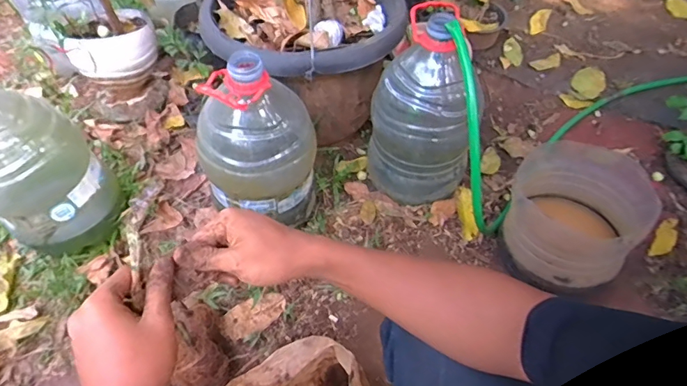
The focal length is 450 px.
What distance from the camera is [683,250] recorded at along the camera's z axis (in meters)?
1.061

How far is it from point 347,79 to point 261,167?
34.3 cm

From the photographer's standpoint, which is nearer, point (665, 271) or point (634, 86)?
point (665, 271)

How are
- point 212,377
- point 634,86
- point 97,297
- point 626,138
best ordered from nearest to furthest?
point 97,297, point 212,377, point 626,138, point 634,86

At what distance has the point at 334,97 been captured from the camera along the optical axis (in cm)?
109.7

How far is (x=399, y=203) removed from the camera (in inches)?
45.06

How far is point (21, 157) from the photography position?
89.5cm

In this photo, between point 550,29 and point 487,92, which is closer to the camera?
point 487,92

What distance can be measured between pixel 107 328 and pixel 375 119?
2.462ft

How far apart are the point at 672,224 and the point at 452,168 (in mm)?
552

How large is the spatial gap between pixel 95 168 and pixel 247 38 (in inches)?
17.89

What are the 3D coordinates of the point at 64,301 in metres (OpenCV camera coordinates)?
(-0.607, 0.236, 0.984)

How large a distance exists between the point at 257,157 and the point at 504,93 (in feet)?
3.116

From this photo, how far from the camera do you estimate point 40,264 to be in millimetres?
1055

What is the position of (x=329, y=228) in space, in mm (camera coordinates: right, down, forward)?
(-33, 88, 1110)

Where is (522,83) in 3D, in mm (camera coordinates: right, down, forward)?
(595, -362, 1501)

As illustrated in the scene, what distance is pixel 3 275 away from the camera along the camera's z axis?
1038 mm

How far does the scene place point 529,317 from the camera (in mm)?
422

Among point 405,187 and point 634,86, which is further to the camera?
point 634,86

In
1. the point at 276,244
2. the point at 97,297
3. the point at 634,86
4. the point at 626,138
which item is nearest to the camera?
the point at 97,297

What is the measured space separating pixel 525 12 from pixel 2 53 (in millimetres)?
2050

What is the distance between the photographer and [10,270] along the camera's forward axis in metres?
1.049

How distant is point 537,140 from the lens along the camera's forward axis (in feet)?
4.375
